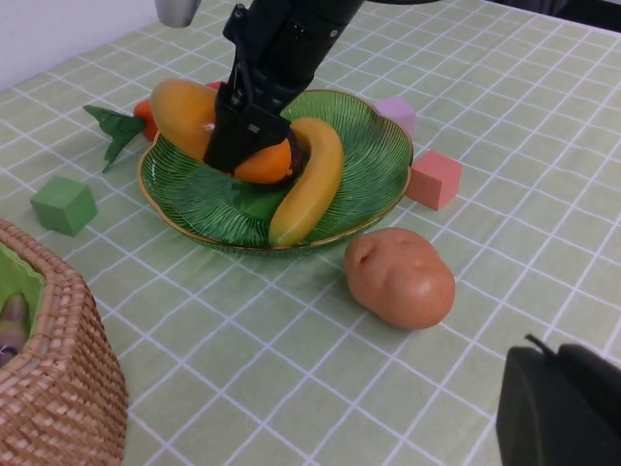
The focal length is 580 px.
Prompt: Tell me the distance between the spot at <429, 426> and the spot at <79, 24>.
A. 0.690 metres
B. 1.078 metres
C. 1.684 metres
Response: A. 0.690 metres

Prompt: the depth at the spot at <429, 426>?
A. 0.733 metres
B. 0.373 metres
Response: B. 0.373 metres

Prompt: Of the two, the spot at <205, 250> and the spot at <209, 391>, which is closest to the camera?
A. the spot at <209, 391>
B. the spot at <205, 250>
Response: A. the spot at <209, 391>

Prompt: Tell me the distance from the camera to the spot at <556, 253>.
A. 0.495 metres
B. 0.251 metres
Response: A. 0.495 metres

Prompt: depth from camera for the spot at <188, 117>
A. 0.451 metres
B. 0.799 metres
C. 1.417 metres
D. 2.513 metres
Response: A. 0.451 metres

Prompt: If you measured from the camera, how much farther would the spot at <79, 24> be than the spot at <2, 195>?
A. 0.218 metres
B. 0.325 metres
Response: A. 0.218 metres

